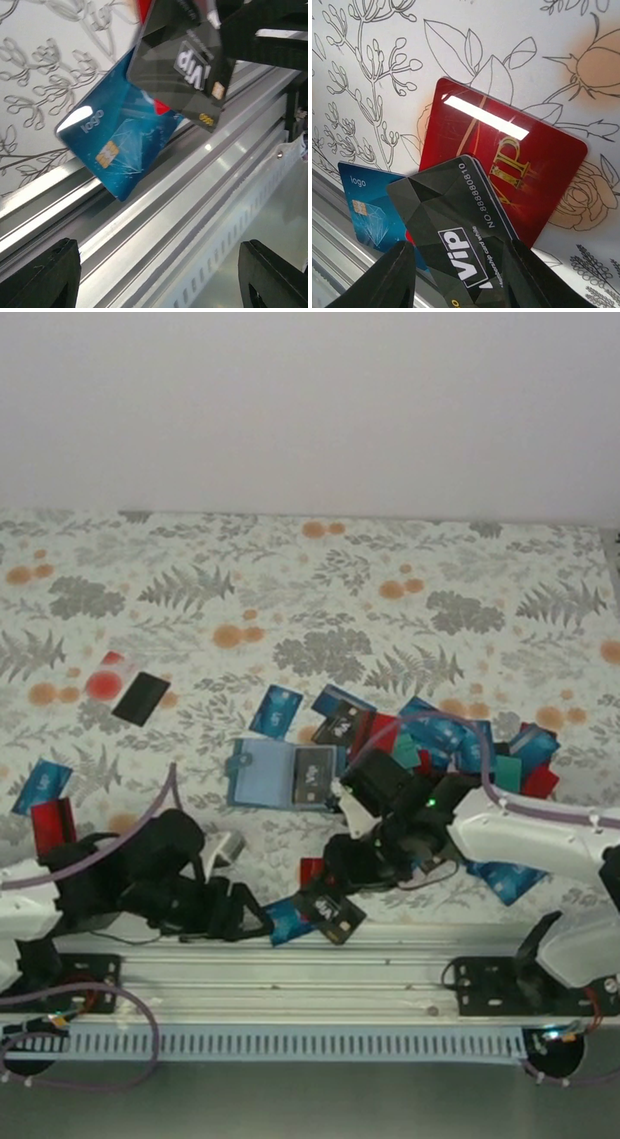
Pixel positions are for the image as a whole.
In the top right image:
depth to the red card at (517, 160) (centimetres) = 9
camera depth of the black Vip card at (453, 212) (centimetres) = 11
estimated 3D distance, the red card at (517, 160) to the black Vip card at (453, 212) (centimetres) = 4
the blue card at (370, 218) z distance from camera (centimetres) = 15
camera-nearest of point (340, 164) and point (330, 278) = point (340, 164)
